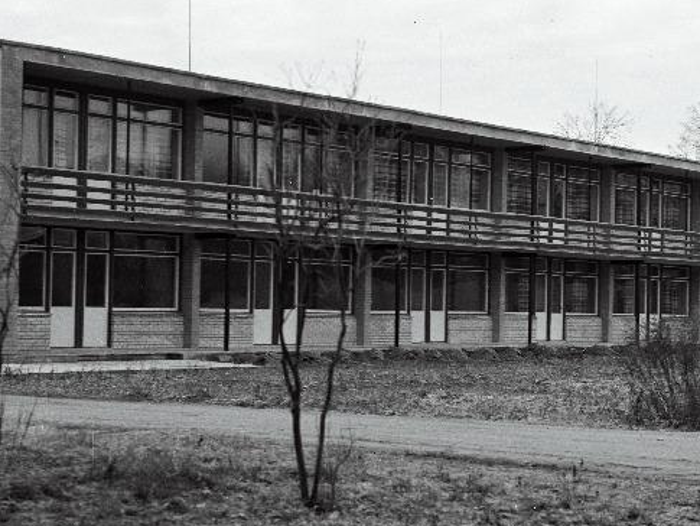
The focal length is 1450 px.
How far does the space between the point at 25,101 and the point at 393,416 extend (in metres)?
19.1

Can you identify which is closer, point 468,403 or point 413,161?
point 468,403

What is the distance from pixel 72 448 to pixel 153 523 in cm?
425

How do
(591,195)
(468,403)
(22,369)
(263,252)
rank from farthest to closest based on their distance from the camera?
(591,195) → (263,252) → (22,369) → (468,403)

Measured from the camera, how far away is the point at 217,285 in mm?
40752

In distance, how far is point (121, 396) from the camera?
23520 mm

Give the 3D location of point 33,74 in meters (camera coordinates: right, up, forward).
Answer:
(-7.72, 4.60, 36.24)

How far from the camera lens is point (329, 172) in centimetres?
1070

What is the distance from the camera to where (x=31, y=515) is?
1041cm

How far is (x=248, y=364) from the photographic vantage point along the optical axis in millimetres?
37083

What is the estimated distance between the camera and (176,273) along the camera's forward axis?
3950 centimetres

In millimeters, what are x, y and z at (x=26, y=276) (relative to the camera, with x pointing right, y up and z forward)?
(-7808, -340, 35622)

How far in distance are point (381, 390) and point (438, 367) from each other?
11538mm

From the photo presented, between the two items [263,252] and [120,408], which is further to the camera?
[263,252]

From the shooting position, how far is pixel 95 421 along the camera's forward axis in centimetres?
1821

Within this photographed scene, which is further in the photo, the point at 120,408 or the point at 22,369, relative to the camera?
the point at 22,369

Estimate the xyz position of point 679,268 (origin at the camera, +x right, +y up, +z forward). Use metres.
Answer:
(13.62, -0.20, 59.62)

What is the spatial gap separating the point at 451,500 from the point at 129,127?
94.6 ft

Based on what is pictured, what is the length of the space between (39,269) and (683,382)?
20288 millimetres

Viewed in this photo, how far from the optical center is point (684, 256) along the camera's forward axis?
56.9 metres

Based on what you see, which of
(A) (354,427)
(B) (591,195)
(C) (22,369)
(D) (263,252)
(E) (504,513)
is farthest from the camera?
(B) (591,195)

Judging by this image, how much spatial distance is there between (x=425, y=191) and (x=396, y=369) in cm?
1353

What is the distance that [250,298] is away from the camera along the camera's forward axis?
136 feet
